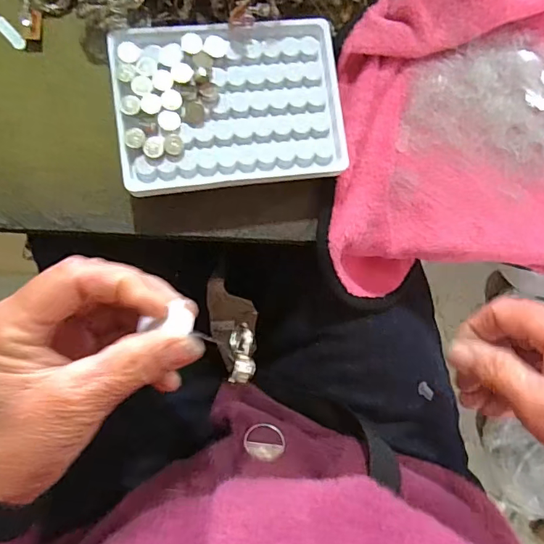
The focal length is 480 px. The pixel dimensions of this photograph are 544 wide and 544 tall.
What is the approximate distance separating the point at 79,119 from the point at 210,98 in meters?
0.09

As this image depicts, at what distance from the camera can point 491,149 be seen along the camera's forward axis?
318mm

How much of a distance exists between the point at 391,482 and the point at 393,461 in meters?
0.01

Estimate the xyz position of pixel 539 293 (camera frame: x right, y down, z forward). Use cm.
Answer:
(53.9, 4.4, 95.6)

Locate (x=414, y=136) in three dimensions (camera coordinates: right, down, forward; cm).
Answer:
(9.3, -8.9, 31.2)

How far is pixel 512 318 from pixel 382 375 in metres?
0.11

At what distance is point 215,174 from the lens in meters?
0.28

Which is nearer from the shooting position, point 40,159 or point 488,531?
point 40,159

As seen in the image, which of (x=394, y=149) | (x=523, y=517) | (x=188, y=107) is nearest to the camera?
(x=188, y=107)

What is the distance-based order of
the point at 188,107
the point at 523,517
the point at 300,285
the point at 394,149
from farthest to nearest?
the point at 523,517 > the point at 300,285 > the point at 394,149 > the point at 188,107

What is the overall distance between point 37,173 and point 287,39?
173 mm

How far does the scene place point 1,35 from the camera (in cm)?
29.0

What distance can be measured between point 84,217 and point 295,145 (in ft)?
0.44

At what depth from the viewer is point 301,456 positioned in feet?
1.08

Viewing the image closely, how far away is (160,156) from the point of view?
26.5cm

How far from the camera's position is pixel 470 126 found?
31.7cm

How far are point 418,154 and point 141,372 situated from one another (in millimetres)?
220

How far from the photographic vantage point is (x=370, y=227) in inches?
11.74

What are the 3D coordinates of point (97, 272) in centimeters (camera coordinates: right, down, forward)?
(-7.9, 0.0, 21.6)

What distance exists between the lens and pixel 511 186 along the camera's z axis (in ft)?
1.05

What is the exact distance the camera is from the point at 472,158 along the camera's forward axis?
0.32 m

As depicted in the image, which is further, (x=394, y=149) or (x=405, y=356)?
(x=405, y=356)

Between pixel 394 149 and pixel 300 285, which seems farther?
pixel 300 285
